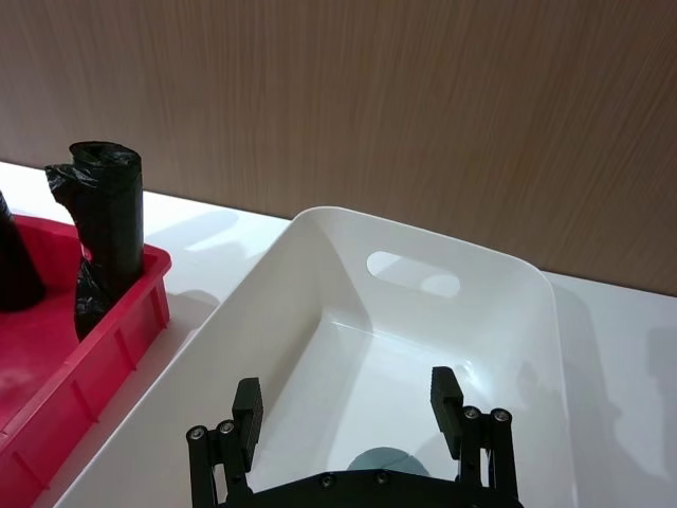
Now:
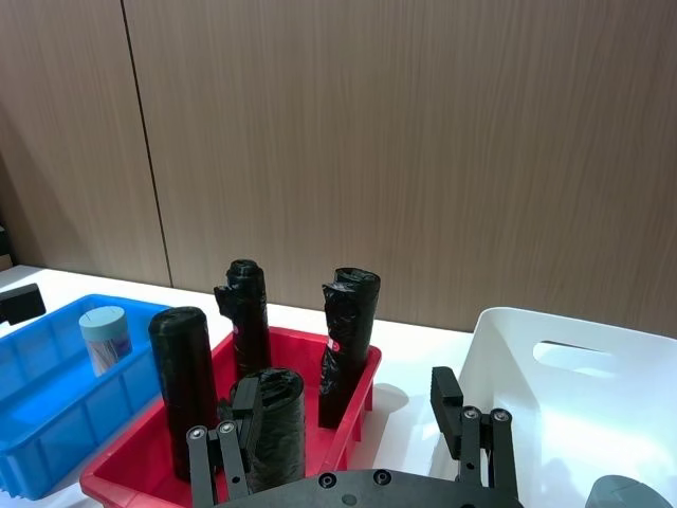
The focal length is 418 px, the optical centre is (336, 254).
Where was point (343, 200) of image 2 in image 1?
[156, 35]
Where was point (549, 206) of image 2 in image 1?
[426, 70]
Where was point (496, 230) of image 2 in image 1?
[359, 97]
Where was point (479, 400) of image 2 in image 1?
[300, 317]
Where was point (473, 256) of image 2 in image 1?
[330, 131]
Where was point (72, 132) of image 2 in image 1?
out of view
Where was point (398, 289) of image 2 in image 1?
[241, 167]
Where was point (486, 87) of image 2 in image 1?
out of view
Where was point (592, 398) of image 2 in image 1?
[429, 319]
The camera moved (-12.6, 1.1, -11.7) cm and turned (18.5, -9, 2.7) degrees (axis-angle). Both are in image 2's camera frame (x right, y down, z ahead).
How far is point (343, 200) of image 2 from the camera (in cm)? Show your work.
Match in image 1: (156, 35)
Lens distortion: small
With the camera's turn undone = (156, 35) rotated by (-18.5, 9, -2.7) degrees = (238, 199)
Shift in x = 238 − 343 = -105 px
Pixels from centre = 238 − 336 = -98 px
Depth = (focal length × move right − pixels from centre × move ahead) ÷ shift = (418 × (-12.6) − (-98) × (-11.7)) ÷ (-105) = (-5266.8 − 1146.6) ÷ (-105) = -6413.4 ÷ (-105) = 61.1 cm
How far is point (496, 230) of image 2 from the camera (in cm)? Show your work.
Match in image 1: (359, 97)
Lens distortion: small
With the camera's turn undone = (359, 97) rotated by (-18.5, 9, -2.7) degrees = (419, 235)
Shift in x = 419 − 496 = -77 px
Pixels from centre = 419 − 336 = 83 px
Depth = (focal length × move right − pixels from centre × move ahead) ÷ shift = (418 × (-12.6) − 83 × (-11.7)) ÷ (-77) = (-5266.8 − (-971.1)) ÷ (-77) = -4295.7 ÷ (-77) = 55.8 cm
